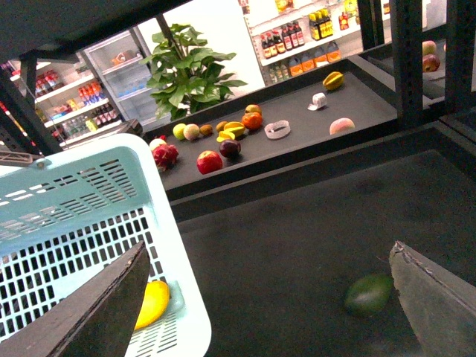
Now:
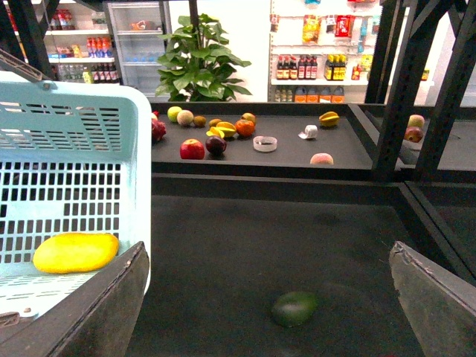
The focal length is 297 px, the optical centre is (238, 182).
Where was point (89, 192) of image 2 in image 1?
[122, 245]
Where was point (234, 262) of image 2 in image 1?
[289, 263]
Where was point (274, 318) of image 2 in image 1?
[350, 312]
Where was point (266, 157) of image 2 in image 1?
[284, 143]
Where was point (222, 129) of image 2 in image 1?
[231, 130]
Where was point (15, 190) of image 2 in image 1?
[54, 268]
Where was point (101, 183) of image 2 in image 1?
[130, 233]
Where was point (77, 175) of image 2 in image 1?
[105, 233]
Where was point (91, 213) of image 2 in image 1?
hidden
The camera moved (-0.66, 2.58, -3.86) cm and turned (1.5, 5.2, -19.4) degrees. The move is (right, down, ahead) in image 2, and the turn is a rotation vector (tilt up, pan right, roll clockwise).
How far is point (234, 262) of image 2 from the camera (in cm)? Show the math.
Match in image 1: (289, 263)
Lens distortion: small
With the camera's turn undone = (289, 263) rotated by (-1.5, -5.2, 19.4) degrees = (231, 279)
Parallax in y = 279 - 262 = 17 px
Pixels from centre = 279 - 182 = 97 px
Depth = (focal length × move down - pixels from centre × move ahead) / parallax = (297 × 2.58 - 97 × (-3.86)) / 17 = (766.26 - (-374.42)) / 17 = 1140.68 / 17 = 67.1 cm
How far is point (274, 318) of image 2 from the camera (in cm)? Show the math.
Match in image 1: (350, 312)
Lens distortion: small
With the camera's turn undone = (350, 312) rotated by (-1.5, -5.2, 19.4) degrees = (272, 343)
Parallax in y = 343 - 318 = 25 px
Pixels from centre = 343 - 182 = 161 px
Depth = (focal length × move down - pixels from centre × move ahead) / parallax = (297 × 2.58 - 161 × (-3.86)) / 25 = (766.26 - (-621.46)) / 25 = 1387.72 / 25 = 55.5 cm
